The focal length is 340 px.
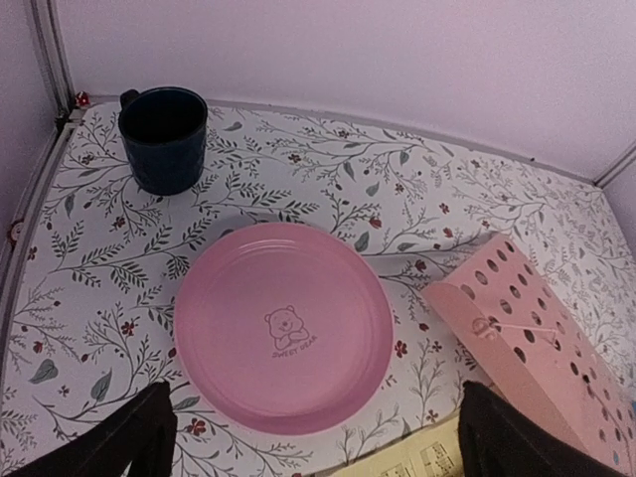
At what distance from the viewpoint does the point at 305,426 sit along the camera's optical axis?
25.1 centimetres

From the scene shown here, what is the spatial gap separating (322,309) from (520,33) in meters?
0.475

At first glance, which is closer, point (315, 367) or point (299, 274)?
point (315, 367)

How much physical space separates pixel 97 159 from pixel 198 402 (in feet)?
0.975

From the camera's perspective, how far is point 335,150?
44.3 centimetres

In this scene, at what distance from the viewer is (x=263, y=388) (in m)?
0.269

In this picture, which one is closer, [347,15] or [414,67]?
[347,15]

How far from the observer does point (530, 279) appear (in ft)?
1.285

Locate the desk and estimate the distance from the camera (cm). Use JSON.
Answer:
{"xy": [417, 209], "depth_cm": 42.8}

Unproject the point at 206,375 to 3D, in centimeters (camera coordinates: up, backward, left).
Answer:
(-11.7, -25.6, 9.1)

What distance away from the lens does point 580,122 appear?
0.526 metres

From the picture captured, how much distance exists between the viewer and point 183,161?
1.000ft

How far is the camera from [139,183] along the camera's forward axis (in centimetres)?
32.6

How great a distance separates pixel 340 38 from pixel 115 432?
0.458 meters

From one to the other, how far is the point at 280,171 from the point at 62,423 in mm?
357

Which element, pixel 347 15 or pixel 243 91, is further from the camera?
pixel 243 91

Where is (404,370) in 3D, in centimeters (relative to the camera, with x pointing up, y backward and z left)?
(-13.6, -31.4, -9.0)

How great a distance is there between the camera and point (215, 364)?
0.266 metres

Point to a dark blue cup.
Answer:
[164,137]

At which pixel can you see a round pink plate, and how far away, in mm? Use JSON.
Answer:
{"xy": [283, 322], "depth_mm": 304}
